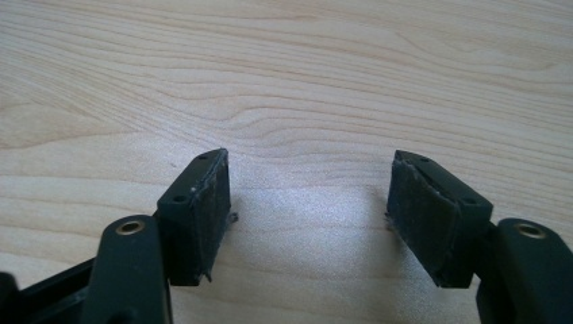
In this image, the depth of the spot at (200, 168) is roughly 8 cm.
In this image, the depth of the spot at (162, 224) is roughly 7 cm.
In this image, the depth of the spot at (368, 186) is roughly 11 cm.
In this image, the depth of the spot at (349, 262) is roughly 10 cm.
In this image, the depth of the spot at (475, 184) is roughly 11 cm.
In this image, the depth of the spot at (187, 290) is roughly 9 cm.
